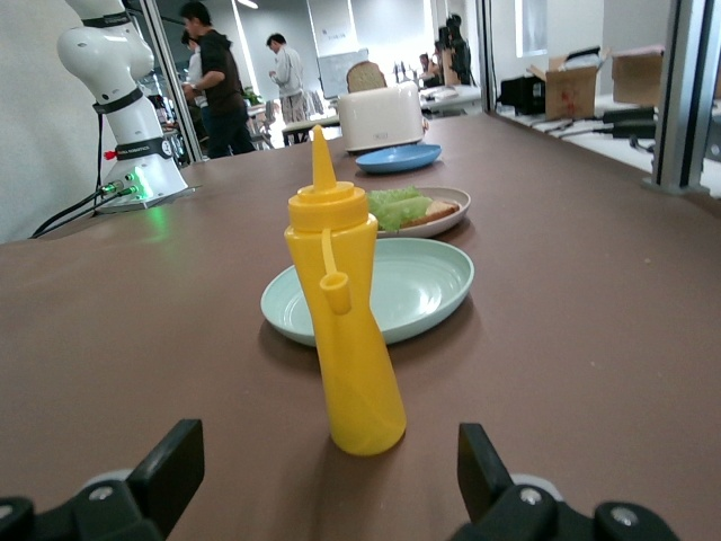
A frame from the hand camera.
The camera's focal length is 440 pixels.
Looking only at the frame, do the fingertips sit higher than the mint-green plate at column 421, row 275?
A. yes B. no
B
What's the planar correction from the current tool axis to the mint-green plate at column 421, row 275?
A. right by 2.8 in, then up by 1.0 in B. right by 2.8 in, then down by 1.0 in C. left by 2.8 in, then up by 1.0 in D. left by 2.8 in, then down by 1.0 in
A
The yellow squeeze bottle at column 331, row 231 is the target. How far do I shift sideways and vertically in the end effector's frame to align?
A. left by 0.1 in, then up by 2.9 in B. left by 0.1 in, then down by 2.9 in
A
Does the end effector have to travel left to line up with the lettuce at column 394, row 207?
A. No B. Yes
A
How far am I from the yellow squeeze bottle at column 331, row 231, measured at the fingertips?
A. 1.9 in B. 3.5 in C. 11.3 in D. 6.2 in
B
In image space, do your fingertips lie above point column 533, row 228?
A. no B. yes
A
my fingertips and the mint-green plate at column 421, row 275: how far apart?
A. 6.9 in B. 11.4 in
B
